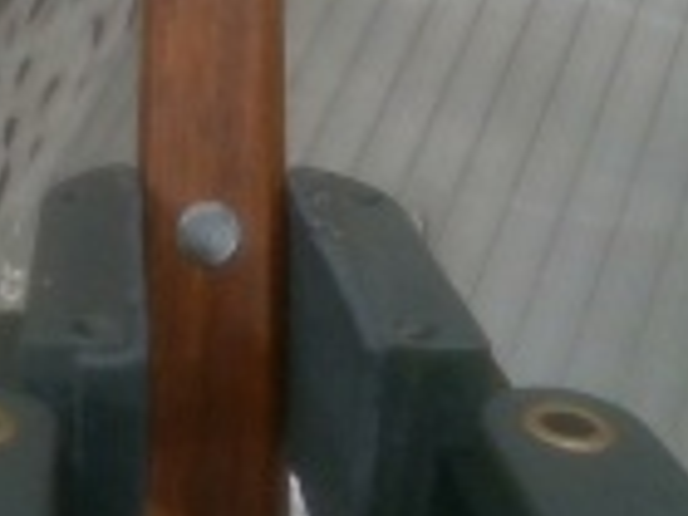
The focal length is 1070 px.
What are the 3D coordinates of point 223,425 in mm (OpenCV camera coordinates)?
(-10, 14, 88)

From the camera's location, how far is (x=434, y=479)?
7.7 cm

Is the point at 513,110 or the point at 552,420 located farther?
the point at 513,110

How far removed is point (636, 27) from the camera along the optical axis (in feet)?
0.82

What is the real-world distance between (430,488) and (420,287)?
0.01 metres

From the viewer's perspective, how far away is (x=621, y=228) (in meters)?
0.23

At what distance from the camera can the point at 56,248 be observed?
84 mm

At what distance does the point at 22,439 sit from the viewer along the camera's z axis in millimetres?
65

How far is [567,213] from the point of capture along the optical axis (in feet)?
0.75

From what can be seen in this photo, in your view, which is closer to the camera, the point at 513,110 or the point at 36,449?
the point at 36,449

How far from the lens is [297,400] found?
0.09 meters

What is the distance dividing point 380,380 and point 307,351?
0.046 feet

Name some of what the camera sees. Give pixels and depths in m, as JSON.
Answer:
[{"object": "knife", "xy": [208, 159], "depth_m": 0.087}]

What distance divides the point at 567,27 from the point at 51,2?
11.5 centimetres

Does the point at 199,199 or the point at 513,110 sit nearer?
the point at 199,199

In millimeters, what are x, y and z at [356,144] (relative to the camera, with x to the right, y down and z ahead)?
(2, -24, 231)

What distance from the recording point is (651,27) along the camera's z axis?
25.0 centimetres
